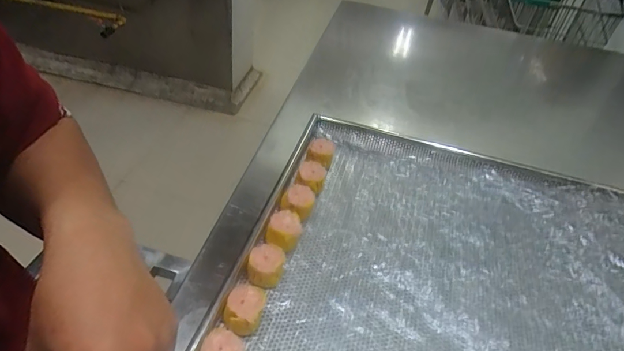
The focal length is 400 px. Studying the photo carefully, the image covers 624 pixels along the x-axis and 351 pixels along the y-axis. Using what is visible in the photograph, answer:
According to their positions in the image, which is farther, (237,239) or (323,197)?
(323,197)

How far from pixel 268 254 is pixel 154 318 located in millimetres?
166

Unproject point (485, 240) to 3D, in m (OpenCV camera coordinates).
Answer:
(0.210, 0.078, 0.478)

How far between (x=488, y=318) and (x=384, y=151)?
0.274 m

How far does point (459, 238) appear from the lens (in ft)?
1.562

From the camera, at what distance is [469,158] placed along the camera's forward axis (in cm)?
57.8

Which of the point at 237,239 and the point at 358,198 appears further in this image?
the point at 358,198

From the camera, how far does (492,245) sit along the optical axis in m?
0.474

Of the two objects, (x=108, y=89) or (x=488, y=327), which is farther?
(x=108, y=89)

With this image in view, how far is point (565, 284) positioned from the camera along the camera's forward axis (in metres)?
0.449

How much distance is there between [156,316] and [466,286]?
32.7cm

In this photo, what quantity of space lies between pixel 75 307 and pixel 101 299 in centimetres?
1.4

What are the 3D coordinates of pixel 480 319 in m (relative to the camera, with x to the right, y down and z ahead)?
(0.173, 0.147, 0.405)

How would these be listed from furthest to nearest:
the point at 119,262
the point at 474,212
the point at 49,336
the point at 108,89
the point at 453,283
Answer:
the point at 108,89 → the point at 474,212 → the point at 453,283 → the point at 119,262 → the point at 49,336

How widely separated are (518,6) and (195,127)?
1788 mm

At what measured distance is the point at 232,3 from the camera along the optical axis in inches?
66.43

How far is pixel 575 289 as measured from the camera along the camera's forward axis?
44.6 centimetres

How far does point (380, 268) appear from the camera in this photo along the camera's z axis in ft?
1.446

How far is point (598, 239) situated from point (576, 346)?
6.52 inches

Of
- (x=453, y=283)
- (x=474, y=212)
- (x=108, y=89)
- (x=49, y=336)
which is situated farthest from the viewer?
(x=108, y=89)

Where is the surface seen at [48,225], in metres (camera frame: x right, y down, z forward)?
(-0.174, 0.033, 0.261)

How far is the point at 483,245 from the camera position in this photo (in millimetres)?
473

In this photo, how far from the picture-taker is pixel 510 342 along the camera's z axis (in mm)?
390
